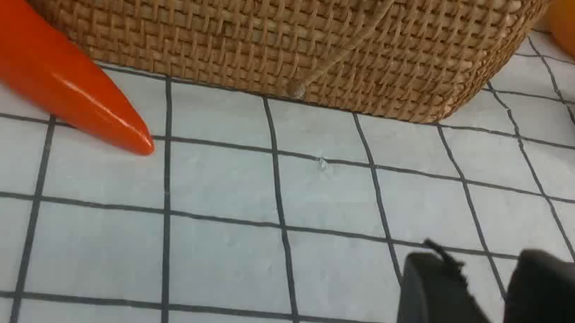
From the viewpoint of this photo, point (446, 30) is 29 centimetres away.
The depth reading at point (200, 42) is 28 centimetres.
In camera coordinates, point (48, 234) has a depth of 22 centimetres.
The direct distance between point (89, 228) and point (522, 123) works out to 26 centimetres.
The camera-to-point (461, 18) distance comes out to 29 centimetres.
